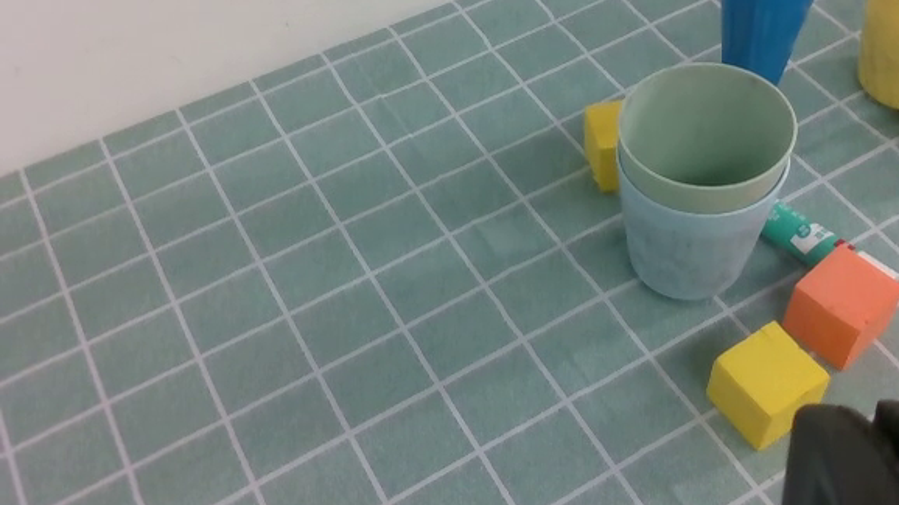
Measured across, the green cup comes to 77 millimeters.
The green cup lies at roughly 462 millimeters from the camera.
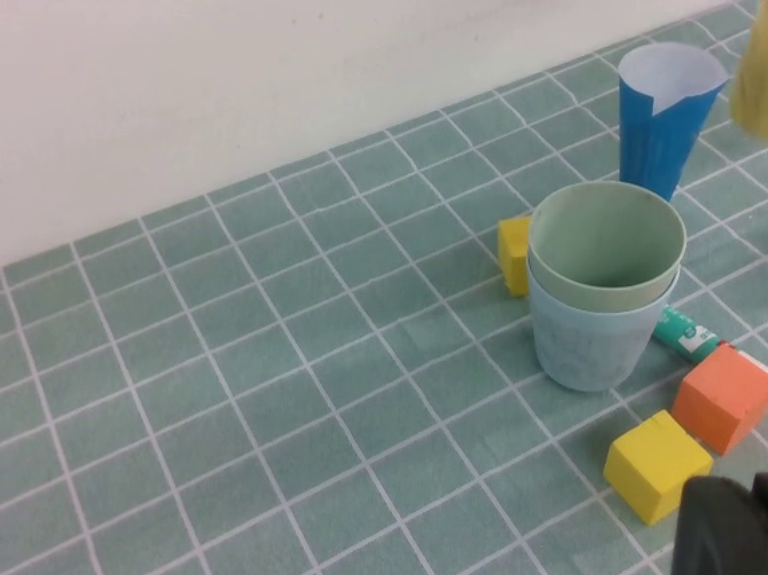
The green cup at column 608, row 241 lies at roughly 451 millimeters from the camera.
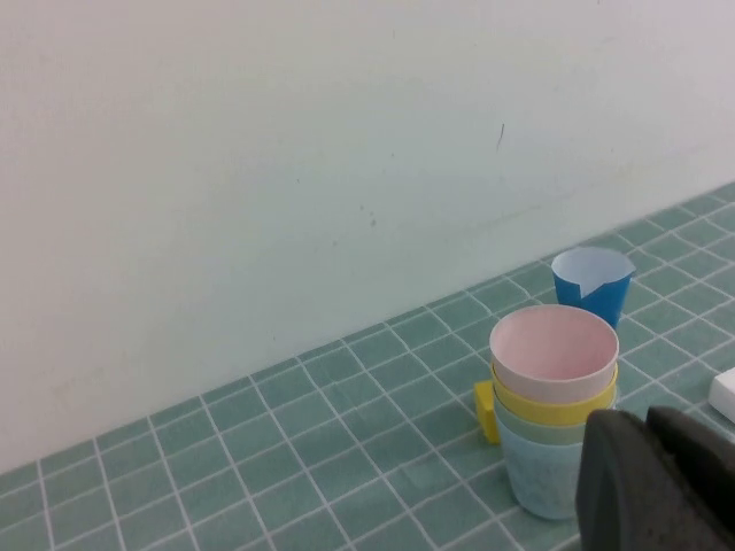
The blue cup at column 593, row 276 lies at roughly 527 millimeters from the camera.
